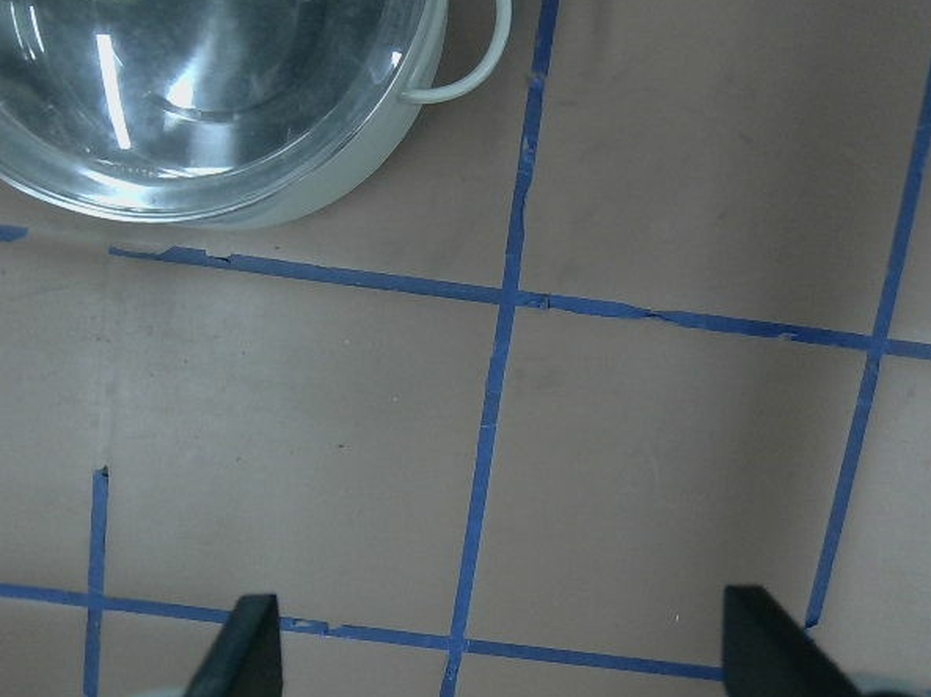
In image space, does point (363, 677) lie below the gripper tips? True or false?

True.

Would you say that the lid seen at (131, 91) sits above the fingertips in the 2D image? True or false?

True.

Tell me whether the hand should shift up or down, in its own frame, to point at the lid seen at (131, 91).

It's up.

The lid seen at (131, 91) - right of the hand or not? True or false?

False.

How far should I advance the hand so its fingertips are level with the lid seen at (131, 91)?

That'd be 213 mm.

